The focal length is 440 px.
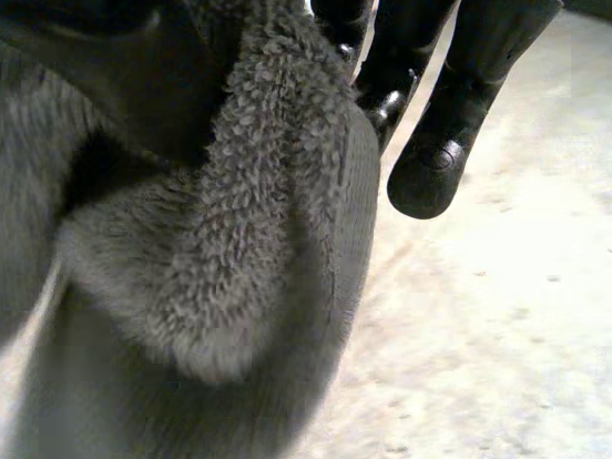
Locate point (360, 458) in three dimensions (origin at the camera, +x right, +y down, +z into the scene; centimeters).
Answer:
(7.2, 30.1, 58.4)

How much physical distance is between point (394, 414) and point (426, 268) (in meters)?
0.23

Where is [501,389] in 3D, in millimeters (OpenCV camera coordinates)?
(267, 219, 614)

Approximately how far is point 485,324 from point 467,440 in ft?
0.55

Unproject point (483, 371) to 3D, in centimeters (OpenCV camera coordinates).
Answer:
(24.9, 20.0, 62.8)

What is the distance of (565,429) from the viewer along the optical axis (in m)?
0.58

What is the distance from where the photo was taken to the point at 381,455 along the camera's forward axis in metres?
0.58

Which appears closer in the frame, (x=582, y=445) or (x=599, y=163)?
(x=582, y=445)

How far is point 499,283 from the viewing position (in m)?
0.70

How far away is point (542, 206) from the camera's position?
770mm

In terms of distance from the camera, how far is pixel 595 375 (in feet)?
2.02

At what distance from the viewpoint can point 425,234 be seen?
0.76m

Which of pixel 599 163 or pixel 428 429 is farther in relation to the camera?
pixel 599 163

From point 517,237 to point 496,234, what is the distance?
33mm

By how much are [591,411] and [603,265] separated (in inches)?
9.05

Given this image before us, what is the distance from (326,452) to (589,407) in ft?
1.15

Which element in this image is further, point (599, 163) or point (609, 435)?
point (599, 163)

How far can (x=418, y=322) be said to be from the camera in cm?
67.6

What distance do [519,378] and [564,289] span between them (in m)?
0.16

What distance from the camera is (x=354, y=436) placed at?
1.964ft

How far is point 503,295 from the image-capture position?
0.69 meters
